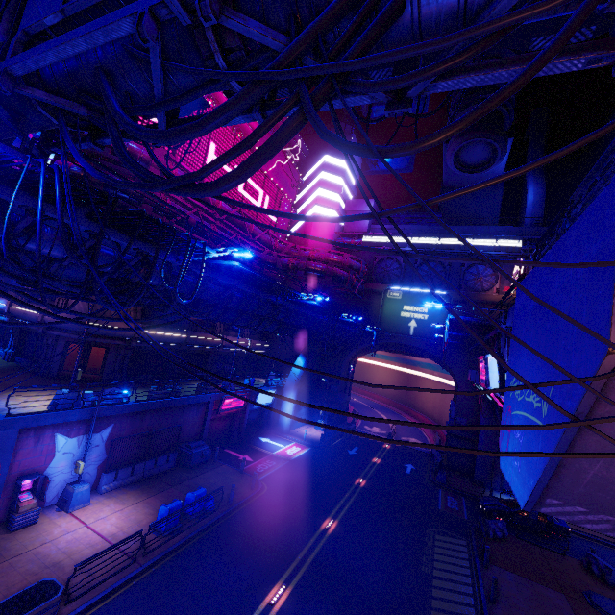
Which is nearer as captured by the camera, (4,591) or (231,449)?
(4,591)

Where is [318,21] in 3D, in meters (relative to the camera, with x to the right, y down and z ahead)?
(0.13, -3.39, 3.65)

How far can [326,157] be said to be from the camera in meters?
43.6

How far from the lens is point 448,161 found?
35000 mm

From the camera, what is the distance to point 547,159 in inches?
110

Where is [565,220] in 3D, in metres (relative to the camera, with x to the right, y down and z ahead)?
(6.53, -2.20, 7.78)

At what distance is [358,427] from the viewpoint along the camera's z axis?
139 ft

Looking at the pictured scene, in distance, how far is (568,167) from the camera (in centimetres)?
4541

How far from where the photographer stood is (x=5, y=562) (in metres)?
11.5

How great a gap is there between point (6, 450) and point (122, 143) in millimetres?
15019

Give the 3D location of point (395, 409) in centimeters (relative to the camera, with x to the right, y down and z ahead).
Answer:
(1747, 2033, 6109)

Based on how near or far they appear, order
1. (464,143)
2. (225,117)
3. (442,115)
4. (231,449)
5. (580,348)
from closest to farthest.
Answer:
(225,117) < (580,348) < (231,449) < (464,143) < (442,115)

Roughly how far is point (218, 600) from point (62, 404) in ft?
36.4

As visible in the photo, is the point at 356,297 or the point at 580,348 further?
the point at 356,297

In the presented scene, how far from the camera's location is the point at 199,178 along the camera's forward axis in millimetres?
4234

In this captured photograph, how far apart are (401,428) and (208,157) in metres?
43.7

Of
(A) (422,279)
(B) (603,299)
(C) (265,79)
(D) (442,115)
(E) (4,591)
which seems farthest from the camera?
(D) (442,115)

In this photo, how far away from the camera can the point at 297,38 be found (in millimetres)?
3738

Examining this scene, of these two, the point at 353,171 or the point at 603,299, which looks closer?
the point at 353,171

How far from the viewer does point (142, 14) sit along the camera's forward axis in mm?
4051

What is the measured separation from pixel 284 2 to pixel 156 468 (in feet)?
76.3

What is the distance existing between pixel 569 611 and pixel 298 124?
2330cm

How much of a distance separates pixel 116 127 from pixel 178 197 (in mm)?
18327
